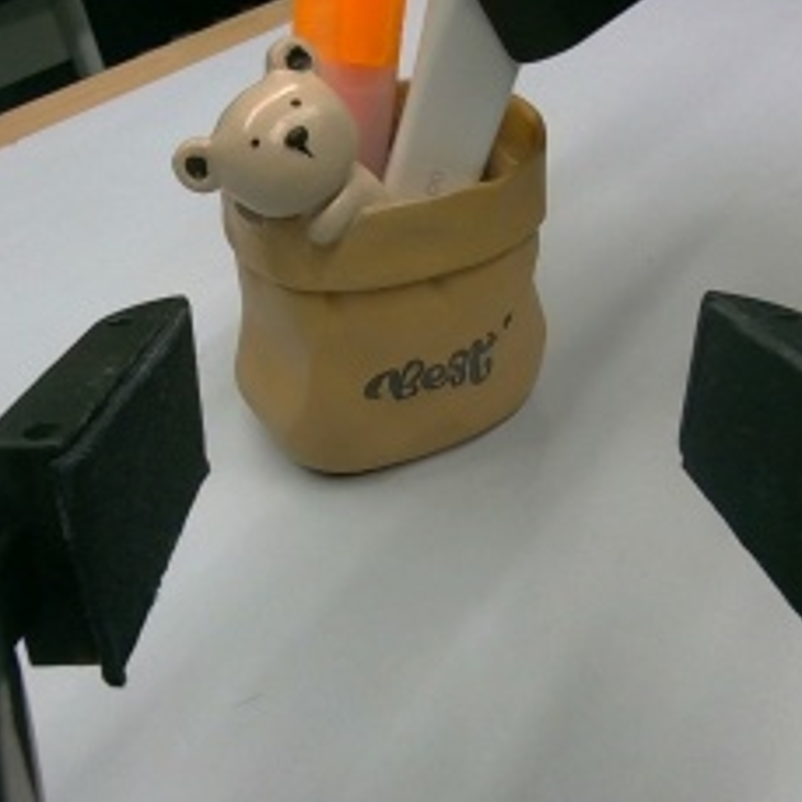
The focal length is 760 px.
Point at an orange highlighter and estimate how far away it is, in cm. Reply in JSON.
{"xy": [351, 36], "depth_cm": 17.3}
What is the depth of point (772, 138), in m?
0.321
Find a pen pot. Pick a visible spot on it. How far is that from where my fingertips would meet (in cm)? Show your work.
Where the fingertips would meet: pixel (459, 395), depth ≈ 11.2 cm
Pen pot: pixel (393, 323), depth ≈ 17.1 cm
Forward = object depth - fingertip depth = 17.1 - 11.2 = 5.9 cm
Right of the fingertips ≈ -0.9 cm
Down from the fingertips ≈ -1.5 cm
Distance = √(forward² + right² + down²) = √(5.9² + (-0.9)² + (-1.5)²) = 6.2 cm
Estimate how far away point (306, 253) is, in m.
0.158
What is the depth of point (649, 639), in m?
0.165
